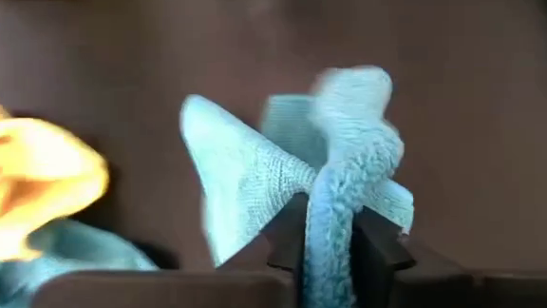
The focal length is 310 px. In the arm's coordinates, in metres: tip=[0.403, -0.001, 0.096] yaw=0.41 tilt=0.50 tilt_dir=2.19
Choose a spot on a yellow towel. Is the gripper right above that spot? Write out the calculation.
Yellow towel: pixel (47, 171)
Where the gripper would land: (322, 212)
Error right in the picture ≈ -0.184 m
Error up in the picture ≈ 0.024 m
Picture right, in the arm's axes = (cos(yaw), sin(yaw)) = (cos(0.41), sin(0.41)) = (0.917, 0.399)
Picture up, in the arm's axes = (-sin(yaw), cos(yaw)) = (-0.399, 0.917)
Move = error right * picture right + error up * picture up = -0.184 * (0.917, 0.399) + 0.024 * (-0.399, 0.917) = (-0.178, -0.051) m
Target = tip + move = (0.403, -0.001) + (-0.178, -0.051) = (0.225, -0.052) m
Distance to move = sqrt((-0.178)^2 + (-0.051)^2) = 0.185 m
Lined up (within 0.02 m)? 0.185 >= 0.02, so no
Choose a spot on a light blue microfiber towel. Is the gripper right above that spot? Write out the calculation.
Light blue microfiber towel: pixel (79, 247)
Where the gripper would land: (322, 212)
Error right in the picture ≈ -0.160 m
Error up in the picture ≈ -0.026 m
Picture right, in the arm's axes = (cos(yaw), sin(yaw)) = (cos(0.41), sin(0.41)) = (0.917, 0.399)
Picture up, in the arm's axes = (-sin(yaw), cos(yaw)) = (-0.399, 0.917)
Move = error right * picture right + error up * picture up = -0.160 * (0.917, 0.399) + (-0.026) * (-0.399, 0.917) = (-0.136, -0.088) m
Target = tip + move = (0.403, -0.001) + (-0.136, -0.088) = (0.267, -0.089) m
Distance to move = sqrt((-0.136)^2 + (-0.088)^2) = 0.162 m
Lined up (within 0.02 m)? 0.162 >= 0.02, so no
